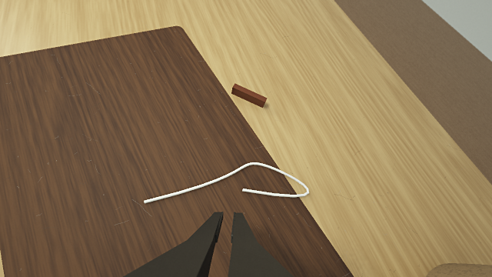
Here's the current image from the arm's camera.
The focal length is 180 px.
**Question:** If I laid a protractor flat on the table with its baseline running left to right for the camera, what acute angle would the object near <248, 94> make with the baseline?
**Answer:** 22 degrees

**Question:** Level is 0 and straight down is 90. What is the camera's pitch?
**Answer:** 62 degrees

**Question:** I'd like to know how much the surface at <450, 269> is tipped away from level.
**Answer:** 84 degrees

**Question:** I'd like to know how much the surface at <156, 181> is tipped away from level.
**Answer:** 0 degrees

